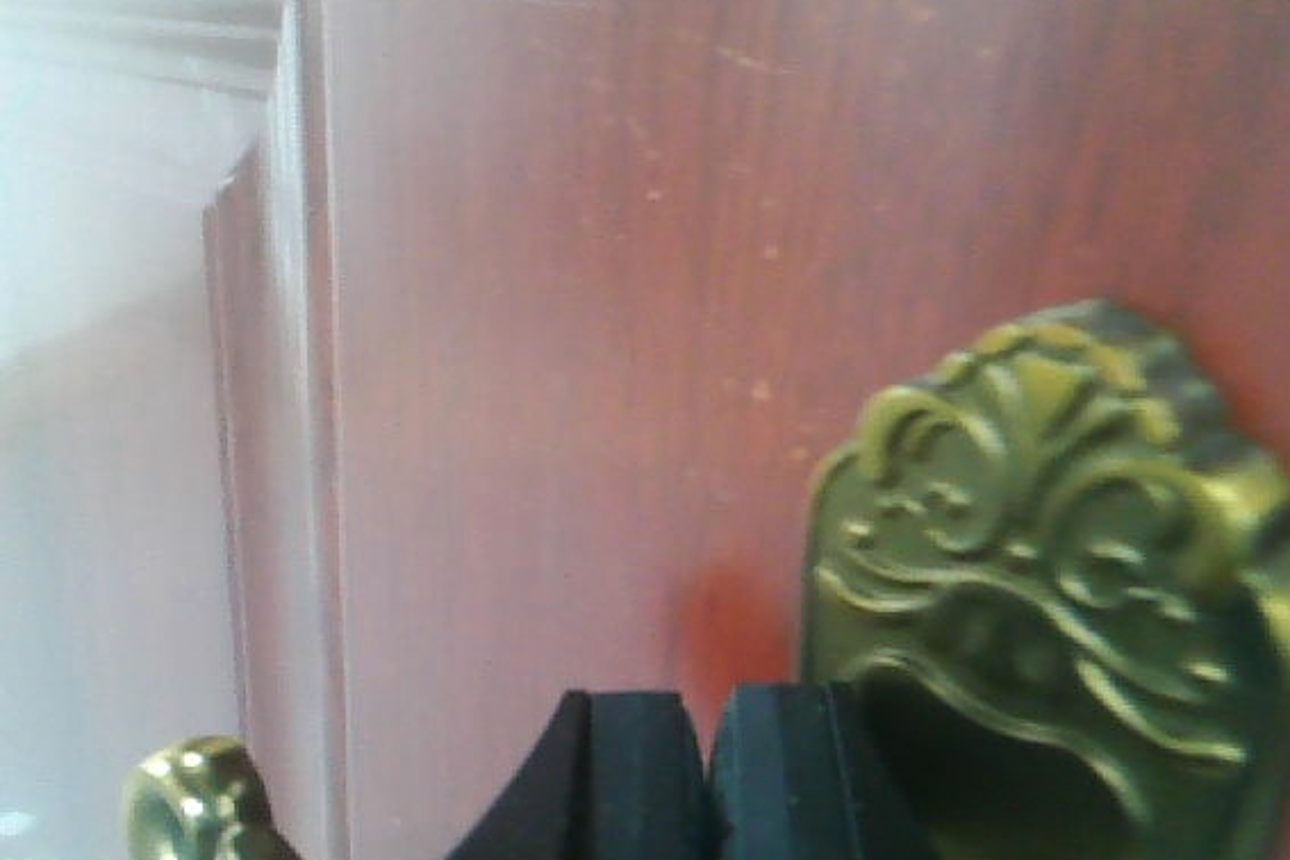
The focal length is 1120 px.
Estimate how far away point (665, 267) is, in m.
0.156
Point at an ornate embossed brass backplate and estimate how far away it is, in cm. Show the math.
Position in the image: (1063, 588)
Edge pixels: (900, 388), (1261, 857)
Size in the image = √((1261 − 900)² + (857 − 388)²) = 592 px
Actual size ≈ 5.5 cm
Depth = focal length × actual size ÷ size in the image = 1120 × 5.5 ÷ 592 = 10.4 cm
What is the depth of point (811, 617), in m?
0.135
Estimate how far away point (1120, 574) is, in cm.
10.3
